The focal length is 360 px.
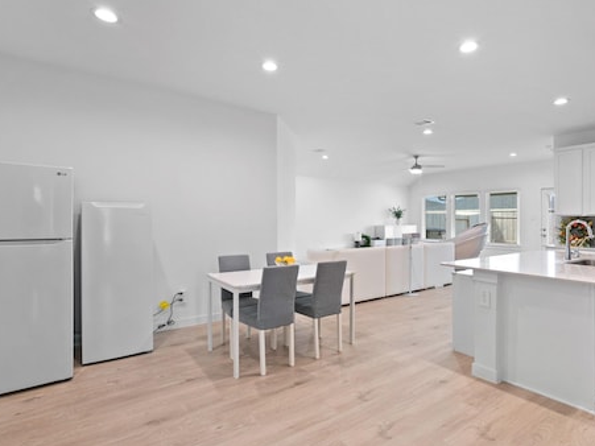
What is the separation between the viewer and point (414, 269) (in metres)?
6.07

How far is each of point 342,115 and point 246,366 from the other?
133 inches

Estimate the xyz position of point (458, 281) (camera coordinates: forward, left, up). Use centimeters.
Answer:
(334, -156, -56)

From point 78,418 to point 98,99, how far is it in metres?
2.94

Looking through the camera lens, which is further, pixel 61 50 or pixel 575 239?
pixel 575 239

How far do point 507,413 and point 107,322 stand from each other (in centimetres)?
334

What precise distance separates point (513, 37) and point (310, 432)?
10.4 ft

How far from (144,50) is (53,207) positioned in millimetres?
1504

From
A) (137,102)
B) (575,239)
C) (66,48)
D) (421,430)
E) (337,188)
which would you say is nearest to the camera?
(421,430)

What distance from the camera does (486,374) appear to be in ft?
9.02

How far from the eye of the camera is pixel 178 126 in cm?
437

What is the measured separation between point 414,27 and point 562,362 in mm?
2627

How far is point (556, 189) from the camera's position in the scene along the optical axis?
17.5ft

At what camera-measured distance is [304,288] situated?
4580 millimetres

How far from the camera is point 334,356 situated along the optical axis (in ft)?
11.1

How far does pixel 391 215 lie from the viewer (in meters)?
11.4

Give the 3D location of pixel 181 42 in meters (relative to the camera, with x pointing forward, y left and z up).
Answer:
(3.11, 0.93, 1.49)

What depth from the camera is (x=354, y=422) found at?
7.52 ft

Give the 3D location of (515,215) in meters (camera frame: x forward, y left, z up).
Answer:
(8.57, -5.51, 0.18)

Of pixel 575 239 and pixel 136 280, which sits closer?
pixel 136 280

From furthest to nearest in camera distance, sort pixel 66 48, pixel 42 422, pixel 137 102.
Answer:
1. pixel 137 102
2. pixel 66 48
3. pixel 42 422

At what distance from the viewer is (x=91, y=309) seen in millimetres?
3485

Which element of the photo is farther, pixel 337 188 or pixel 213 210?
pixel 337 188
